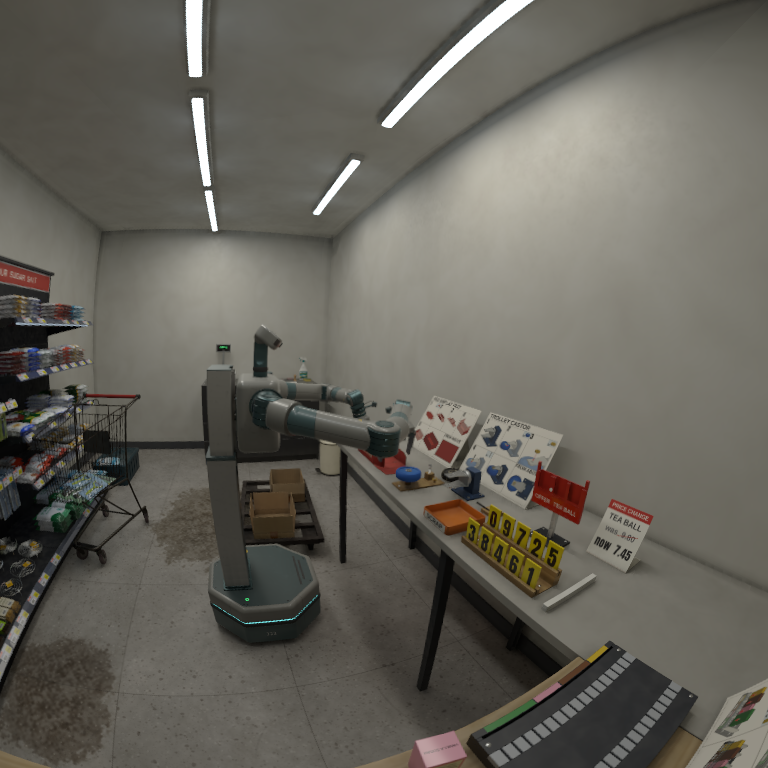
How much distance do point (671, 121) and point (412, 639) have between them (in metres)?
2.385

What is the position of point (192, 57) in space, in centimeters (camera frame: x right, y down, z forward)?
(-81.2, -138.4, 84.8)

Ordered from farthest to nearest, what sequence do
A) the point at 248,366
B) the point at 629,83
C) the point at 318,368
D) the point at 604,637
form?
1. the point at 318,368
2. the point at 248,366
3. the point at 629,83
4. the point at 604,637

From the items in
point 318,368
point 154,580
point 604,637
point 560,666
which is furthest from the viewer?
point 318,368

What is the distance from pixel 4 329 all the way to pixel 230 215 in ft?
8.220

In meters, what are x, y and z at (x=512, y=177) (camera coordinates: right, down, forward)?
(0.607, -0.975, 1.372)

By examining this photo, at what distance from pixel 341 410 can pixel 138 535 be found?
2439 millimetres

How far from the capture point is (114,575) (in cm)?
143.8

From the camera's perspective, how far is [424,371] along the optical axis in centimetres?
218.1

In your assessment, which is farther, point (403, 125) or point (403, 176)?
point (403, 176)

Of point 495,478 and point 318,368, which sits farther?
point 318,368

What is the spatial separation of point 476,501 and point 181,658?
1.506m

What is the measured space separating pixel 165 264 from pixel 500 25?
13.262 feet

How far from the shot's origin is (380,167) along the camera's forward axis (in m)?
2.224

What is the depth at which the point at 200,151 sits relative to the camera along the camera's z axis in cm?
169.9

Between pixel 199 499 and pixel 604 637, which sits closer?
pixel 604 637

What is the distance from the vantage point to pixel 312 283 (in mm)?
4201

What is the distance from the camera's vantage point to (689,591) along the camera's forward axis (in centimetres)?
53.9

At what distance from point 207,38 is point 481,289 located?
1.760m

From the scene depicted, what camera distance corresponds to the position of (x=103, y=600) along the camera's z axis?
47.67 inches

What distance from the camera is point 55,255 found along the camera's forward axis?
2.027m

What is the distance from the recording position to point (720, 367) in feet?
2.126

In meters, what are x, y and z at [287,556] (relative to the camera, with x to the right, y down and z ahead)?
(-0.516, 0.923, 1.663)
